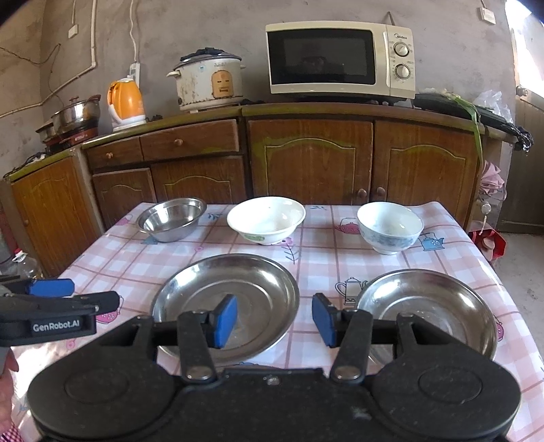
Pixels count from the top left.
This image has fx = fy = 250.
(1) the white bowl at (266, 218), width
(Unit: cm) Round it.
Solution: It's about 15cm across.
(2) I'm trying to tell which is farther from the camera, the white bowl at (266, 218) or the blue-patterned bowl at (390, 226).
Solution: the white bowl
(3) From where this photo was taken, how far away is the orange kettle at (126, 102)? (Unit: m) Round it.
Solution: It's roughly 0.84m from the lens.
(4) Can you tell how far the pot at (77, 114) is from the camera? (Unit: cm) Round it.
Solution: Roughly 87cm.
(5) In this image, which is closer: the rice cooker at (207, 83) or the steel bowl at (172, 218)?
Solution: It looks like the steel bowl is nearer.
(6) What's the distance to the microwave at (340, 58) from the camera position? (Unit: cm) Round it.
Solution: The microwave at (340, 58) sits about 61cm away.
